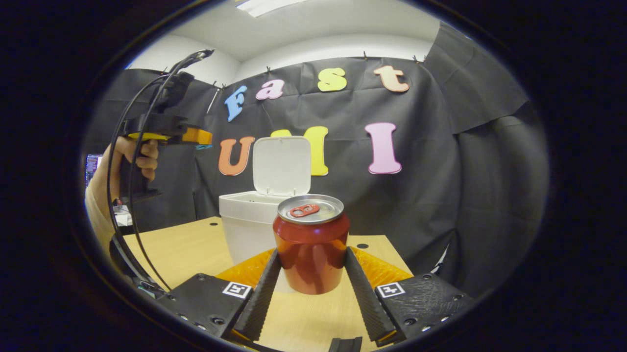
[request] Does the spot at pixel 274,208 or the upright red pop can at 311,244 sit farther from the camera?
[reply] The spot at pixel 274,208.
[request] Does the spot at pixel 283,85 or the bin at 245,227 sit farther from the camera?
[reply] The spot at pixel 283,85.
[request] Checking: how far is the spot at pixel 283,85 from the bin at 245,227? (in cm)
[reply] 107.9cm.
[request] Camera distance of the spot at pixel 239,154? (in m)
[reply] 0.953m.
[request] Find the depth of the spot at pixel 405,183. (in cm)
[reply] 69.0cm.
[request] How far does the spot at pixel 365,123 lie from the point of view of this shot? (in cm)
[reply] 75.2cm.
